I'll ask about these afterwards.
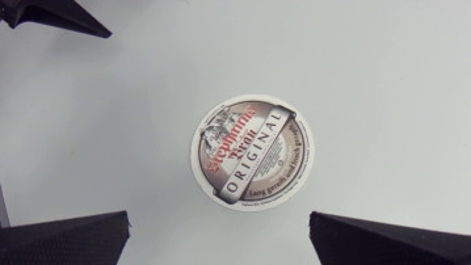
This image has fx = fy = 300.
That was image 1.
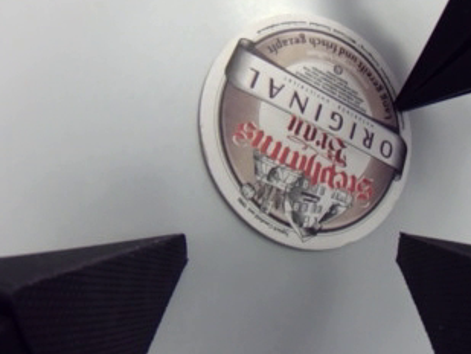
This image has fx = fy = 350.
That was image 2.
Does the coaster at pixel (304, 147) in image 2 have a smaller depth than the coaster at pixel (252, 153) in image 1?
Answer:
Yes.
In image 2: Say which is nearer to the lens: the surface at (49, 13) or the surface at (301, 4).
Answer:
The surface at (49, 13).
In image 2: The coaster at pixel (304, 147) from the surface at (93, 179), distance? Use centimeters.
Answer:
About 8.2 centimetres.
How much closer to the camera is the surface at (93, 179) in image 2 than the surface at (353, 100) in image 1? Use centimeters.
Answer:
13.0 centimetres.
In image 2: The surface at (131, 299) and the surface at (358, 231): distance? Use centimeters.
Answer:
About 10.1 centimetres.
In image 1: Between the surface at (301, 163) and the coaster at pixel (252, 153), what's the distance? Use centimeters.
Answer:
About 4.0 centimetres.
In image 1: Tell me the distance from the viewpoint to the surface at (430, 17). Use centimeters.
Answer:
About 26.7 centimetres.
